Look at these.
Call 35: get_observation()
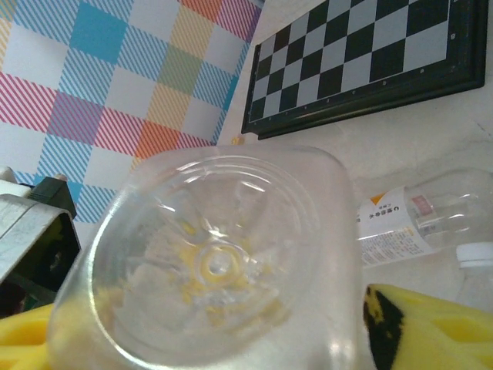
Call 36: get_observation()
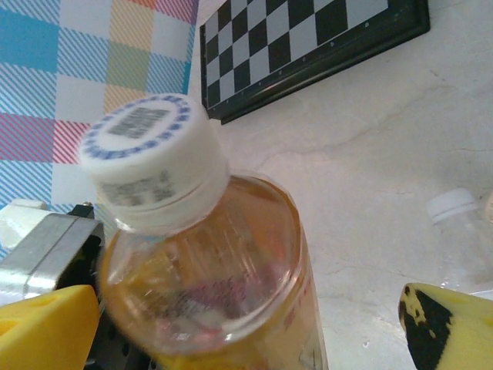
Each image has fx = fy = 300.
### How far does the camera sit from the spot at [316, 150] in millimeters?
384 mm

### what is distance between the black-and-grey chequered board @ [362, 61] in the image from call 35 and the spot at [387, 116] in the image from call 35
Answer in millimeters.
73 mm

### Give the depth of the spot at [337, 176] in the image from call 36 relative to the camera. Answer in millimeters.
358 mm

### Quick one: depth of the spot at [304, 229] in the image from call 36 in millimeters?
397 mm

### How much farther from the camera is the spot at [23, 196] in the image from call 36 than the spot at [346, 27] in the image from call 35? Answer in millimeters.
192 mm

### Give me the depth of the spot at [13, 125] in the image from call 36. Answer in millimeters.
556 mm

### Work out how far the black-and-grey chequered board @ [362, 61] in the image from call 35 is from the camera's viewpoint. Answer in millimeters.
365 mm

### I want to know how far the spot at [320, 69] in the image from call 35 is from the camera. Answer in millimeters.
422 mm

